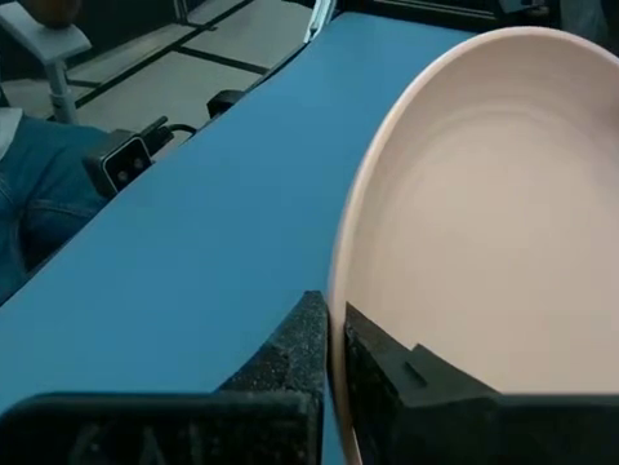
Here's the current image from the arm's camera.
Which of point (196, 238) and point (45, 45) is the camera farther from?
=> Point (45, 45)
the depth at point (350, 29), in cm?
=> 54.0 cm
I need to know if point (280, 35) is closer than 100 cm to the camera.
=> No
